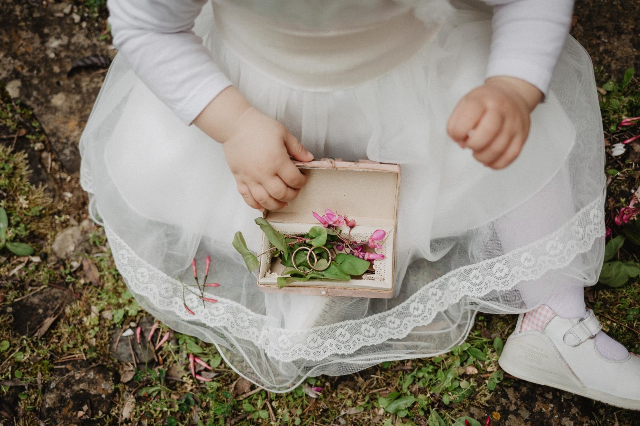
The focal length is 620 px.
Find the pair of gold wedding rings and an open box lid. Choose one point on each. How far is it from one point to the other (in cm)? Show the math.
Pair of gold wedding rings: pixel (309, 259), depth ~ 56.5 cm
Open box lid: pixel (345, 193), depth ~ 56.3 cm
Offset across the image ~ 6.8 cm
Depth offset = 56.5 - 56.3 = 0.2 cm
Total distance = sqrt(offset across the image**2 + depth offset**2) = sqrt(6.8**2 + 0.2**2) = 6.8 cm
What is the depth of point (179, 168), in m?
0.588
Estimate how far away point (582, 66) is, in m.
0.587
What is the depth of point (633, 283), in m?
0.663
